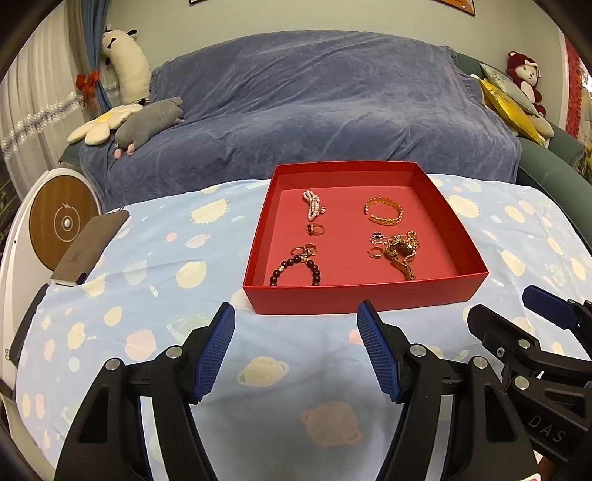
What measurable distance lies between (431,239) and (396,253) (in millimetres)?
73

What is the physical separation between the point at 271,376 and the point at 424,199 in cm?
32.4

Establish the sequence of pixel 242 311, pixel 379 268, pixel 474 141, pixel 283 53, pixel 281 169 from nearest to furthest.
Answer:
pixel 242 311
pixel 379 268
pixel 281 169
pixel 474 141
pixel 283 53

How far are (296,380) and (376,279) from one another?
0.449 feet

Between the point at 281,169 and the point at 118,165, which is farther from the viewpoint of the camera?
the point at 118,165

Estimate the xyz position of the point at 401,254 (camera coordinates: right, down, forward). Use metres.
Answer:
(0.127, 0.006, 0.261)

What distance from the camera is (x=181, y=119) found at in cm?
106.6

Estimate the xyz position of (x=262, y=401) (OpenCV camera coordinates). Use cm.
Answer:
(-3.0, 12.9, 16.2)

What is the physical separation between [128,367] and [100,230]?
478mm

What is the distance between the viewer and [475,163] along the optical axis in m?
0.72

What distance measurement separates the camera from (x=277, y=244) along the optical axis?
0.30m

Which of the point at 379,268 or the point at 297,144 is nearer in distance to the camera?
the point at 379,268

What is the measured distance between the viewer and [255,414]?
15.3cm

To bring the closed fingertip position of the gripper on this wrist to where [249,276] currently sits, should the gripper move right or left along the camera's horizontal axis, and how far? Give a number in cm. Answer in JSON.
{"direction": "left", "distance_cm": 4.5}

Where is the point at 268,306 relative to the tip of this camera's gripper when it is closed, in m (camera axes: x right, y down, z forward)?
(-0.027, 0.021, 0.084)

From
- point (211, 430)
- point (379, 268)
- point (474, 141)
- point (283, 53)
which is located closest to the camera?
point (211, 430)

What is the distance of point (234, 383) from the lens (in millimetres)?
175

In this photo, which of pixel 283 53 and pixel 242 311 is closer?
pixel 242 311

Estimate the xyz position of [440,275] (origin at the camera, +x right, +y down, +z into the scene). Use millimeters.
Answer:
(169, 31, 233)

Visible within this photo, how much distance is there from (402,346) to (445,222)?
0.25 m

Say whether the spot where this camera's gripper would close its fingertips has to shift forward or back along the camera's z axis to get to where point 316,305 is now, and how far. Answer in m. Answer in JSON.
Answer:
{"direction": "forward", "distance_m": 0.079}

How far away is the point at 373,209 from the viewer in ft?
1.08

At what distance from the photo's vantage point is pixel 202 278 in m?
0.27

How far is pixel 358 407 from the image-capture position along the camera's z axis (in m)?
0.15

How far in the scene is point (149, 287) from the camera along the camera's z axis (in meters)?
0.26

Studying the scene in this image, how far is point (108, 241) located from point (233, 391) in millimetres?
398

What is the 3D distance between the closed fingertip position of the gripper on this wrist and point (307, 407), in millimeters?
99
